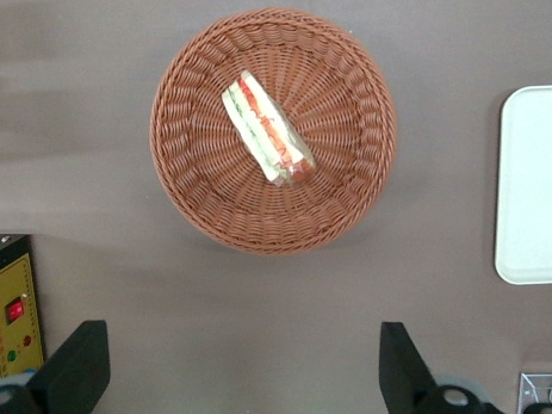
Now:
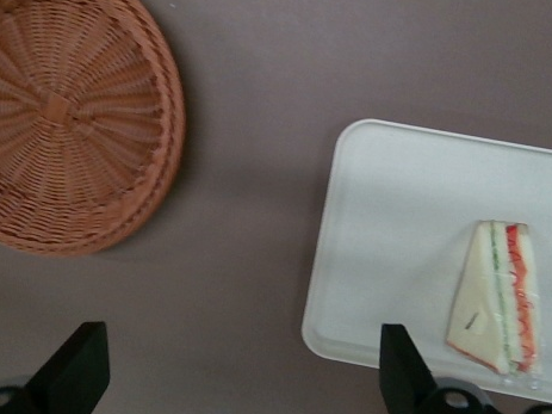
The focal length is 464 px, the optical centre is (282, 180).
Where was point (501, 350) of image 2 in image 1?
out of view
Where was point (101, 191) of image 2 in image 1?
[316, 193]
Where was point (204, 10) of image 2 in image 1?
[378, 29]
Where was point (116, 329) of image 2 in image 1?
[338, 306]
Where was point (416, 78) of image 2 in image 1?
out of view
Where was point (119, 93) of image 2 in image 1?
[322, 110]
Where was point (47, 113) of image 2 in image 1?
hidden
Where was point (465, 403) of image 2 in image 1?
on the gripper
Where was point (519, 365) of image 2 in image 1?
out of view
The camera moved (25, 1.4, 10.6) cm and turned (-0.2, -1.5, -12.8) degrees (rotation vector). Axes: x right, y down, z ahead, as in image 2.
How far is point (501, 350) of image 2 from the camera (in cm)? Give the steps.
Match in image 1: out of view, so can't triangulate
Depth by eye ≈ 40.5 cm
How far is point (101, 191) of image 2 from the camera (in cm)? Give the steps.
Match in image 1: (316, 193)
Lens distortion: small
Without the rotation = (316, 193) rotated by (0.2, 1.5, 12.8) degrees = (325, 200)
Disparity in x = 325 - 101 = 224 px
Pixels from centre = 325 - 282 = 43 px
Depth = (focal length * move right - pixels from centre * move ahead) / disparity = (464 * 25 - 43 * 10.6) / 224 = (11600 - 455.8) / 224 = 11144.2 / 224 = 49.8 cm
